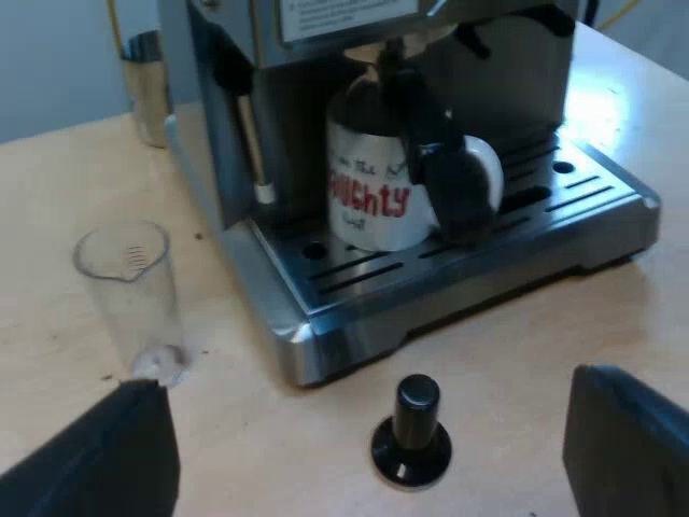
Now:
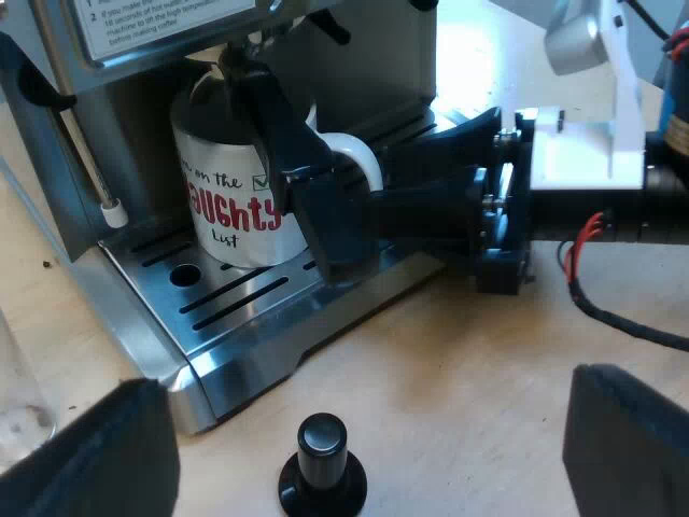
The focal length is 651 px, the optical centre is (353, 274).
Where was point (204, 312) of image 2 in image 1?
[327, 282]
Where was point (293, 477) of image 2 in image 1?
[385, 439]
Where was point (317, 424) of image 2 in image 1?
[414, 383]
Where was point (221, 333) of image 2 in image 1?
[340, 300]
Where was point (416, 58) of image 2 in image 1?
[546, 86]
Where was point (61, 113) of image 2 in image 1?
[240, 98]
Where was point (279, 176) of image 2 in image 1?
[415, 149]
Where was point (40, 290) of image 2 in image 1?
[191, 254]
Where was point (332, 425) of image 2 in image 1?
[428, 385]
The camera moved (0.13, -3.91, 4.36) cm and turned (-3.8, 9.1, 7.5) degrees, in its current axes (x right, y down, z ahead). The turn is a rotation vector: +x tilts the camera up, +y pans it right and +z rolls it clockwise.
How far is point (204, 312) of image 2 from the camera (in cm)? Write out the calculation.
In image 1: (327, 282)
Lens distortion: small
With the camera's turn undone = (327, 282) rotated by (3.8, -9.1, -7.5) degrees = (220, 249)
Disparity in y = 249 - 312 = -63 px
Pixels from centre = 249 - 274 = -25 px
Depth = (focal length * move down - pixels from centre * move ahead) / disparity = (651 * (-3.91) - (-25) * 4.36) / (-63) = (-2545.41 - (-109)) / (-63) = -2436.41 / (-63) = 38.7 cm
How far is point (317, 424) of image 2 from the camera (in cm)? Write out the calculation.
In image 1: (414, 383)
Lens distortion: small
With the camera's turn undone = (414, 383) rotated by (3.8, -9.1, -7.5) degrees = (321, 337)
Disparity in y = 337 - 424 = -87 px
Pixels from centre = 337 - 274 = 63 px
Depth = (focal length * move down - pixels from centre * move ahead) / disparity = (651 * (-3.91) - 63 * 4.36) / (-87) = (-2545.41 - 274.68) / (-87) = -2820.09 / (-87) = 32.4 cm
